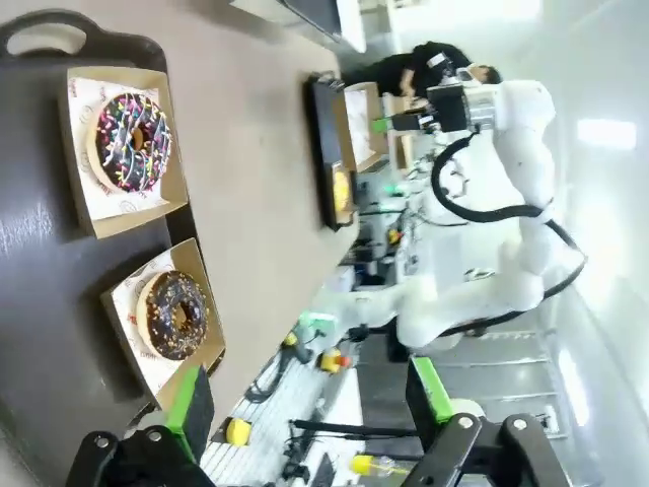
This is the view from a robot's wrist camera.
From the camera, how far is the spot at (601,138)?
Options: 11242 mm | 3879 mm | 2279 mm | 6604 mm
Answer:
2279 mm
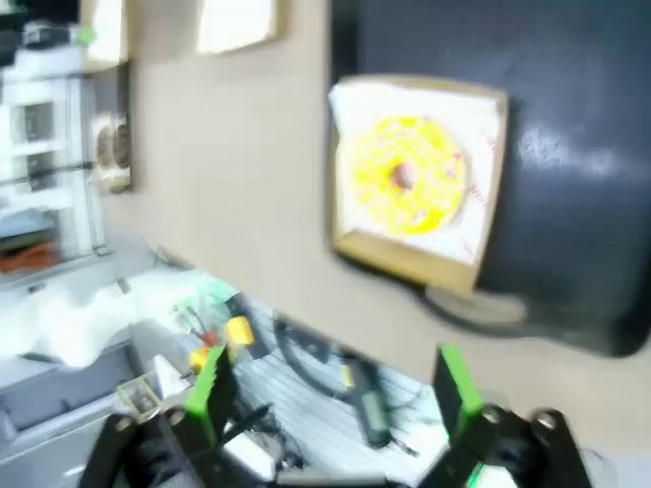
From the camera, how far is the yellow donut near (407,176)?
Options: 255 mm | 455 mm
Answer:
255 mm
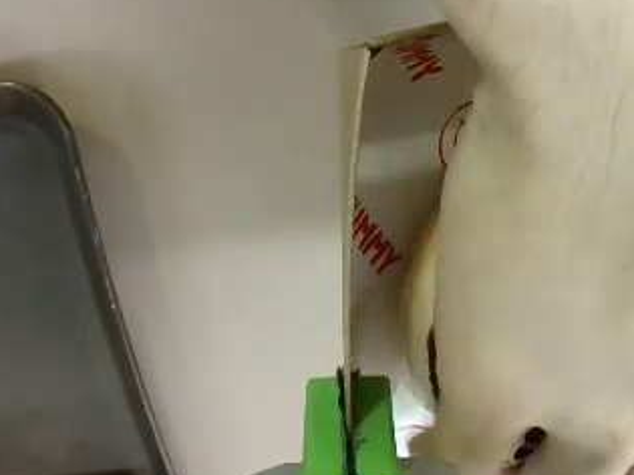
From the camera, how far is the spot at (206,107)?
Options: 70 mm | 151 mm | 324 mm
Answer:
324 mm
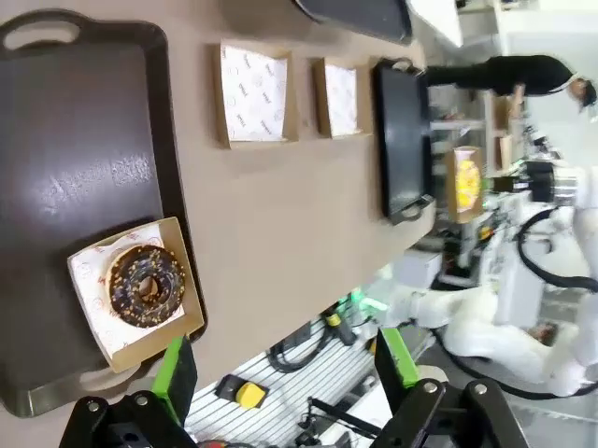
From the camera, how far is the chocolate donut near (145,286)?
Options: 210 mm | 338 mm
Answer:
338 mm
